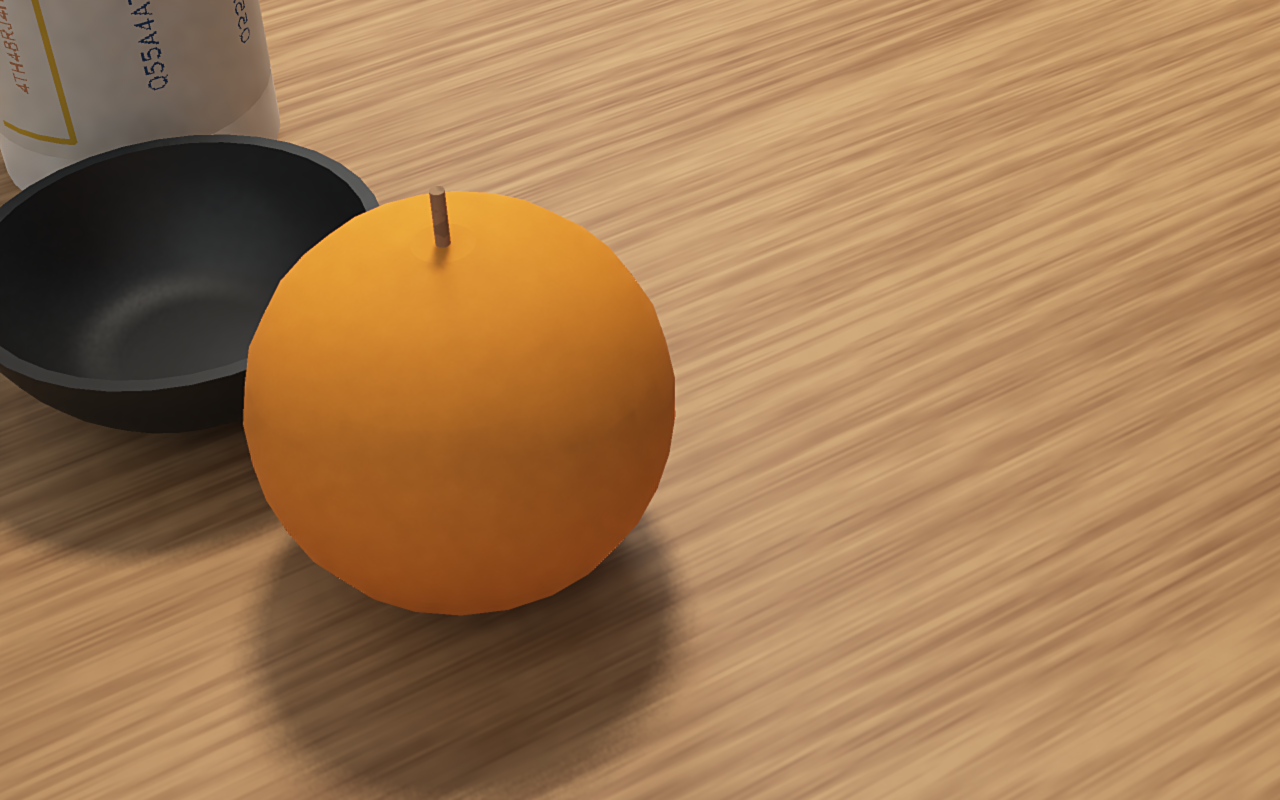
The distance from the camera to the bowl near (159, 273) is 38.0 centimeters.
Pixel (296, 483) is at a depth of 28.0 centimeters.
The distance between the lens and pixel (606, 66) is 45.2 centimeters.
